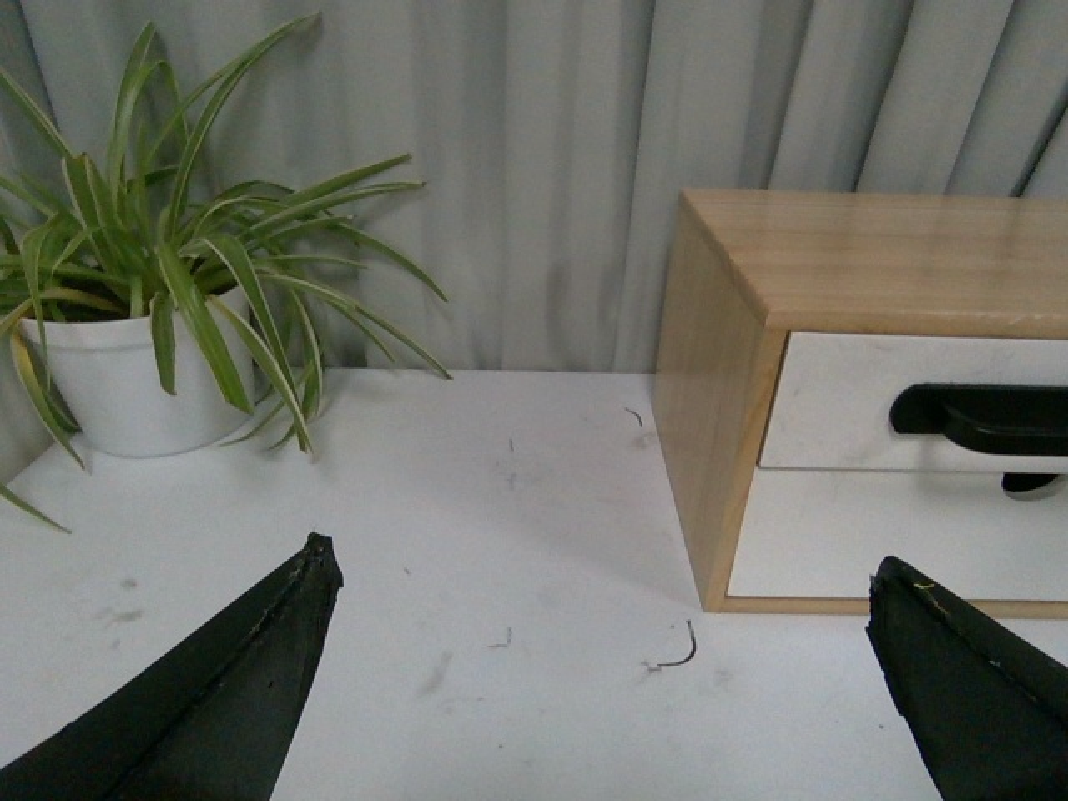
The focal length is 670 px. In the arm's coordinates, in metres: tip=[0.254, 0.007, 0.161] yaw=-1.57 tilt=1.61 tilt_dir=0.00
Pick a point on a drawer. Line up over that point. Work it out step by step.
Drawer: at (835, 401)
Going straight down, the gripper lands: below the image
Offset right in the image ≈ 0.148 m
Offset up in the image ≈ 0.220 m
Image right, in the arm's axes = (cos(yaw), sin(yaw)) = (cos(-1.57), sin(-1.57)) = (0.001, -1.000)
Image up, in the arm's axes = (-sin(yaw), cos(yaw)) = (1.000, 0.001)
Move = offset right × image right + offset up × image up = 0.148 × (0.001, -1.000) + 0.220 × (1.000, 0.001) = (0.220, -0.148) m
Goal = tip + move = (0.254, 0.007) + (0.220, -0.148) = (0.474, -0.141) m
Distance to move = √(0.220² + (-0.148)²) = 0.265 m
Already lined up (within 0.02 m)? 0.265 ≥ 0.02, so no
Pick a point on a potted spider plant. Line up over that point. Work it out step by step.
Potted spider plant: at (152, 316)
Going straight down, the gripper lands: below the image
Offset right in the image ≈ -0.253 m
Offset up in the image ≈ 0.331 m
Image right, in the arm's axes = (cos(yaw), sin(yaw)) = (cos(-1.57), sin(-1.57)) = (0.001, -1.000)
Image up, in the arm's axes = (-sin(yaw), cos(yaw)) = (1.000, 0.001)
Move = offset right × image right + offset up × image up = -0.253 × (0.001, -1.000) + 0.331 × (1.000, 0.001) = (0.331, 0.253) m
Goal = tip + move = (0.254, 0.007) + (0.331, 0.253) = (0.585, 0.260) m
Distance to move = √(0.331² + 0.253²) = 0.417 m
Already lined up (within 0.02 m)? 0.417 ≥ 0.02, so no
